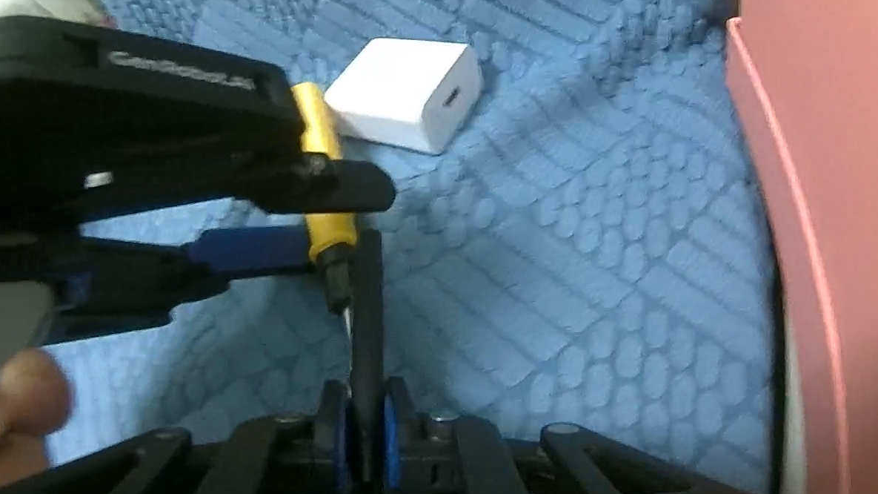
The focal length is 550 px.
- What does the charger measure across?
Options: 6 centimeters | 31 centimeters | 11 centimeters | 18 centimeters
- 6 centimeters
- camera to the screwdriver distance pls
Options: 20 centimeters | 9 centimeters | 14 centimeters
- 20 centimeters
